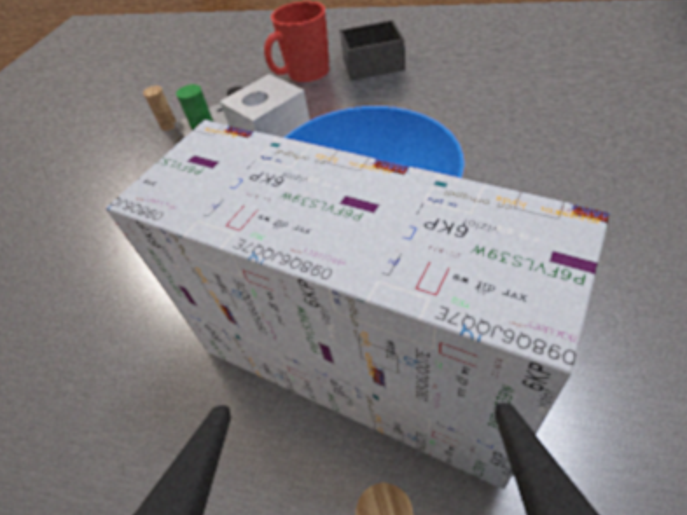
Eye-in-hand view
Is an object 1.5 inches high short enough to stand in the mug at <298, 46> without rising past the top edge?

yes

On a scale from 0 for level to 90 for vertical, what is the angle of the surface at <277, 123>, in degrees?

90

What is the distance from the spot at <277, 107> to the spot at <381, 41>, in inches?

9.7

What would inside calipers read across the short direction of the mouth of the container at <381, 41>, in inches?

2.4

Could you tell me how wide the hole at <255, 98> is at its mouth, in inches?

1.3

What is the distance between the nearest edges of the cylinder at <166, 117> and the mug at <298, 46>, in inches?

5.4

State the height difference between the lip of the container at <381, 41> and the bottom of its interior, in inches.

1.5

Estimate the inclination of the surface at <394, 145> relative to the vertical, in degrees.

40

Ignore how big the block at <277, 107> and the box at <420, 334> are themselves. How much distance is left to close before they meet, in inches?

6.9

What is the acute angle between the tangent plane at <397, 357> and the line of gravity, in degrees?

0

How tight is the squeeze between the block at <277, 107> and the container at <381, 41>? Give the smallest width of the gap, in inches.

4.4

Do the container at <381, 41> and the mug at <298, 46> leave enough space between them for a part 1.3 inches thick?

no

